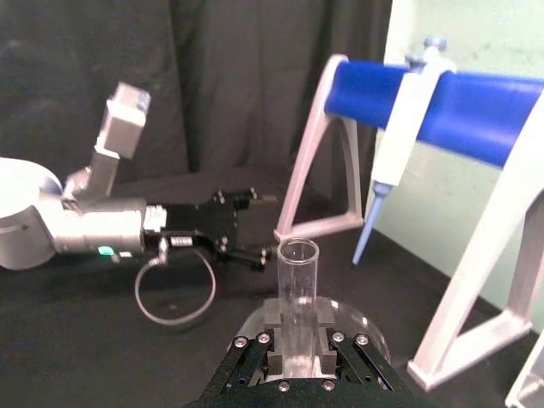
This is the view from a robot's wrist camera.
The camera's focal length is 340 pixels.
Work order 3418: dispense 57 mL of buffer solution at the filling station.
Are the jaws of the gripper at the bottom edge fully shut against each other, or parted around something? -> They are parted, closed around an object rather than fully shut against each other.
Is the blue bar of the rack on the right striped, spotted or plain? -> Plain
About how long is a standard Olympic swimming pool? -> A standard Olympic swimming pool is 50 metres long.
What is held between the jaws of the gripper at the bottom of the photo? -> A clear, empty-looking tube
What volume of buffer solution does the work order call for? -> 57 mL
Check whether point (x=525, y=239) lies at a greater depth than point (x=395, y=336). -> Nope
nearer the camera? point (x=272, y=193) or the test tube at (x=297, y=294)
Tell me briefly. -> the test tube at (x=297, y=294)
